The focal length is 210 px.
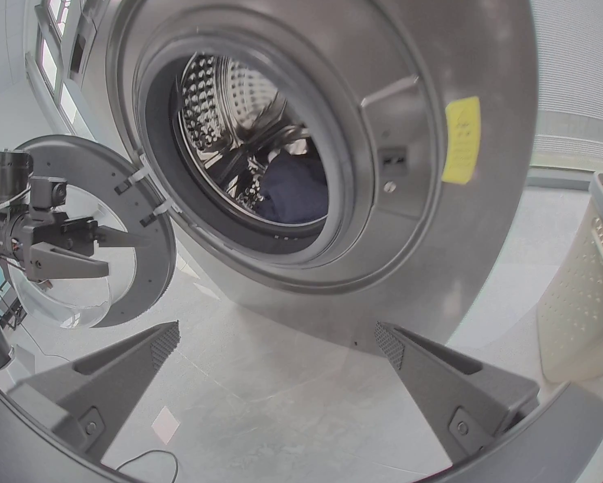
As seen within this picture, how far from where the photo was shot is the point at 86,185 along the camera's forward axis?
0.24 metres

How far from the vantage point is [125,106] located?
0.20m

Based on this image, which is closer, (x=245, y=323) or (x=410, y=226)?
(x=410, y=226)

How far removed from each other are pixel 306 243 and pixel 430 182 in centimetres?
19.5

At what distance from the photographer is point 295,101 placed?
129mm

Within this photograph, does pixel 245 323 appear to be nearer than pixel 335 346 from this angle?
No

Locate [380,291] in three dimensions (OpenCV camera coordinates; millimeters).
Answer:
(97, 62, 254)

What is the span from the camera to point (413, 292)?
22.8 cm

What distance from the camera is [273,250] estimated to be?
0.34 metres

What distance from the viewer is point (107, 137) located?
276 millimetres

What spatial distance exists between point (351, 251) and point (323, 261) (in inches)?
1.87

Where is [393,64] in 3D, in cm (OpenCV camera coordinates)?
(5.6, -9.7, 9.1)

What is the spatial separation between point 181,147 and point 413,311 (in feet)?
1.45

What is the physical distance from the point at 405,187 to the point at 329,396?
474 millimetres

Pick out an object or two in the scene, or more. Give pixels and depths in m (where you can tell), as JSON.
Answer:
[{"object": "clothes", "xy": [295, 187], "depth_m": 0.354}, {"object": "open door", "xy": [132, 232]}]

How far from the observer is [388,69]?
0.311 feet

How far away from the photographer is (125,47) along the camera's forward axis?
12.4cm

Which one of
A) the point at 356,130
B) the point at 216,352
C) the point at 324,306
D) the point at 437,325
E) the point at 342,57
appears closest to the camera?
the point at 342,57
